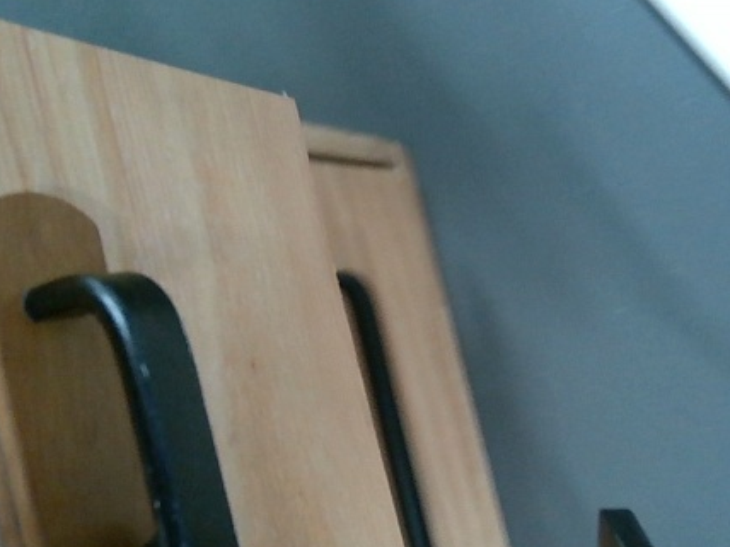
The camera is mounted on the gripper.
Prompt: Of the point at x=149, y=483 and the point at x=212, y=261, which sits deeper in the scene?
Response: point at x=212, y=261

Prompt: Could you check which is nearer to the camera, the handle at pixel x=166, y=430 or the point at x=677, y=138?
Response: handle at pixel x=166, y=430

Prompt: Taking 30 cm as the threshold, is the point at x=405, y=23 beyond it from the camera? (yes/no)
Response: Yes

